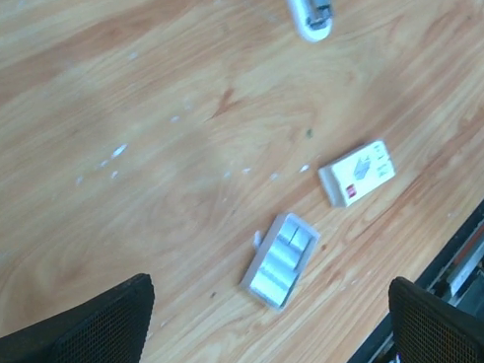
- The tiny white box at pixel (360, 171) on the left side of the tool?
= No.
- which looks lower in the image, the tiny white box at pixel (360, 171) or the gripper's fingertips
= The gripper's fingertips.
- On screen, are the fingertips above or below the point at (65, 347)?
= Above.
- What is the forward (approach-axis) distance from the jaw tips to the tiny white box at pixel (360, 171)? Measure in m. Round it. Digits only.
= 0.15
